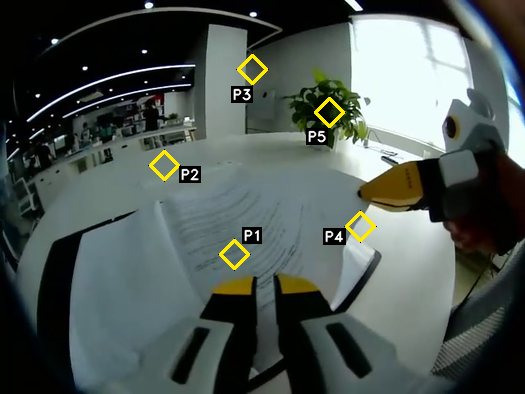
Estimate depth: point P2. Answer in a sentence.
Point P2 has a depth from the camera of 0.509 m.
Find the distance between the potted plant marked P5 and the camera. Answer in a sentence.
The range from the camera to the potted plant marked P5 is 0.599 m.
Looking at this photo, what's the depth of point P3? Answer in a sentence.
Point P3 has a depth from the camera of 3.113 m.
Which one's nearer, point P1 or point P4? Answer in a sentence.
In the depth comparison of point P1 and point P4, the closer one is point P1.
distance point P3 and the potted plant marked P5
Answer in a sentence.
A straight line from point P3 to the potted plant marked P5 would be 3.599 m long.
